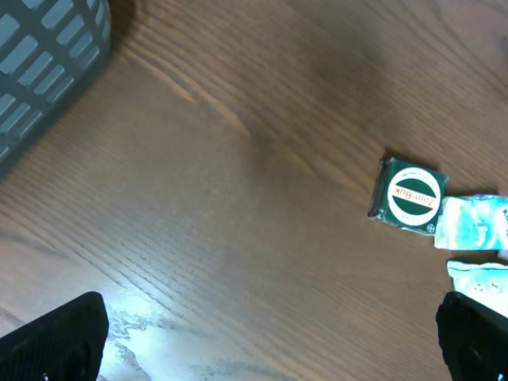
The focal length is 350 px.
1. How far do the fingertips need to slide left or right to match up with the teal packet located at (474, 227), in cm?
Looks like 20.0 cm right.
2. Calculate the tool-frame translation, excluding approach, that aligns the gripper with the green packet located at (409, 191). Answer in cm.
It's 13.4 cm right and 7.3 cm down in the gripper's frame.
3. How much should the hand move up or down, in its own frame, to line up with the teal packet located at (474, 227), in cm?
The up/down move of the end effector in its own frame that lines it up with the teal packet located at (474, 227) is 10.5 cm down.
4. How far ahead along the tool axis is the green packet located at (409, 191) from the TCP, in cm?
22.6 cm more.
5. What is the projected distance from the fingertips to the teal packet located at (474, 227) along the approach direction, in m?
The teal packet located at (474, 227): 0.213 m.
